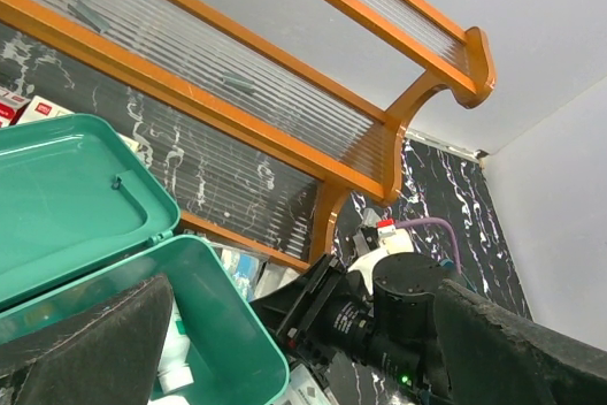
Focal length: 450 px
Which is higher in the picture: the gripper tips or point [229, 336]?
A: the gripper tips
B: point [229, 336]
A: the gripper tips
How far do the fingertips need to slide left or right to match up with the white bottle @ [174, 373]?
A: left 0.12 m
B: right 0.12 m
A: left 0.12 m
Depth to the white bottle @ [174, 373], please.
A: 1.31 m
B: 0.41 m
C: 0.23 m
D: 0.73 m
B: 0.41 m
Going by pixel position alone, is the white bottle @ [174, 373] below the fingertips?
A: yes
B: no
A: yes
